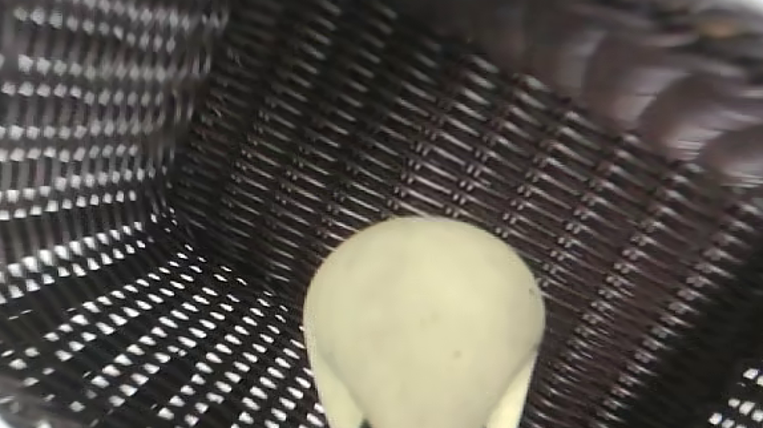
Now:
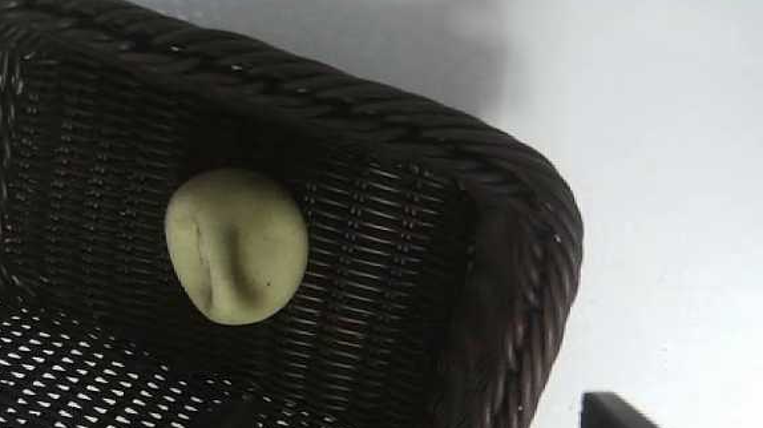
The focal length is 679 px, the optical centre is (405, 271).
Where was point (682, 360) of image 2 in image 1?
out of view
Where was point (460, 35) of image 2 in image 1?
out of view
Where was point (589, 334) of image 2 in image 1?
out of view
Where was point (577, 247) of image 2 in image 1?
out of view
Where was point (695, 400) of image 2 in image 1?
out of view
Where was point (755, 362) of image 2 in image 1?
out of view
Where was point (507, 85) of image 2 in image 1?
out of view
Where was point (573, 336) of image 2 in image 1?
out of view
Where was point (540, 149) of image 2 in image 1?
out of view
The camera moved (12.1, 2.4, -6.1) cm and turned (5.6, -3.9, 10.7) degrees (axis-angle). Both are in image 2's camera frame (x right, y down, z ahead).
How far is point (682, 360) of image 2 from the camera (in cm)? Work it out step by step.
In image 1: out of view, so can't triangulate
Depth ≈ 27.2 cm
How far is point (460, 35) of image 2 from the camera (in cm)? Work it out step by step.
In image 1: out of view, so can't triangulate
Depth ≈ 26.3 cm
